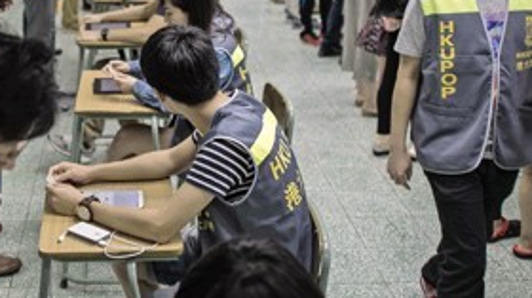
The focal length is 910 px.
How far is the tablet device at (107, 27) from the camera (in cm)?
503.1
